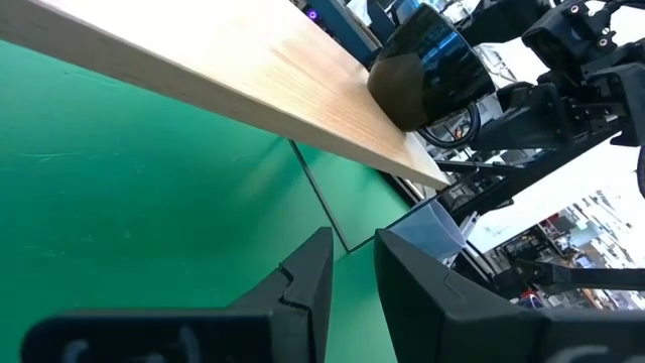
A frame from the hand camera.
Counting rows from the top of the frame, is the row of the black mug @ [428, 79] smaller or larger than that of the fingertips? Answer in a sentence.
The row number is smaller for the black mug @ [428, 79].
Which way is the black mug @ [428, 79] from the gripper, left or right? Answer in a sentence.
The answer is right.
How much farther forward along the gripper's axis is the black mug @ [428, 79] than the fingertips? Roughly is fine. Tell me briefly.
205 mm from the fingertips.
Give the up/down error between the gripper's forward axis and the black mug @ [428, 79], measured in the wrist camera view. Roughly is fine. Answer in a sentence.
Jog 45 mm up.
